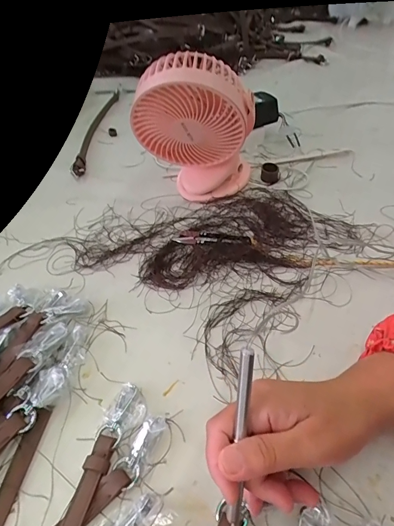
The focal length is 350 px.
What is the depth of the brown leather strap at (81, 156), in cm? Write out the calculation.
Endpoints: (117, 89), (76, 177)
Actual size ≈ 17.9 cm
Apparent size = √((117 − 76)² + (177 − 89)²) = 97 px
Distance = focal length × actual size ÷ apparent size = 350 × 17.9 ÷ 97 = 64.6 cm
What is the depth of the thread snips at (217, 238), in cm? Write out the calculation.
Endpoints: (173, 238), (252, 238)
Actual size ≈ 10.2 cm
Apparent size = 252 − 173 = 79 px
Distance = focal length × actual size ÷ apparent size = 350 × 10.2 ÷ 79 = 45.2 cm
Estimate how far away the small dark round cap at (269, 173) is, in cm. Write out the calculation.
Endpoints: (270, 162), (270, 185)
Actual size ≈ 3.4 cm
Apparent size = 185 − 162 = 23 px
Distance = focal length × actual size ÷ apparent size = 350 × 3.4 ÷ 23 = 51.7 cm
